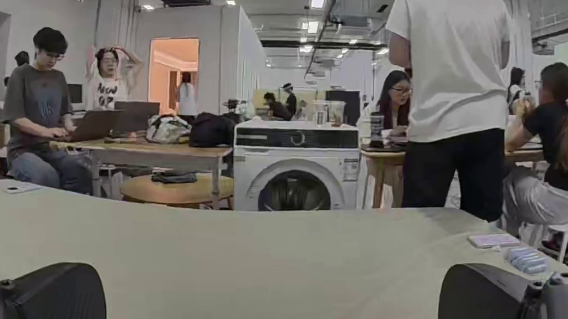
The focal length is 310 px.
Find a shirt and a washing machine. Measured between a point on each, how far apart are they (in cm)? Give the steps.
Shirt: pixel (454, 19), depth ≈ 103.9 cm
Washing machine: pixel (287, 164), depth ≈ 144.4 cm
Difference across the image ≈ 86.0 cm
Depth difference = 144.4 − 103.9 = 40.5 cm
Distance = √(difference across the image² + depth difference²) = √(86.0² + 40.5²) = 95.1 cm
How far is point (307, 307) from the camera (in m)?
0.508
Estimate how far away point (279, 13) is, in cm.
837.3
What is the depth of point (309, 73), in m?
8.503
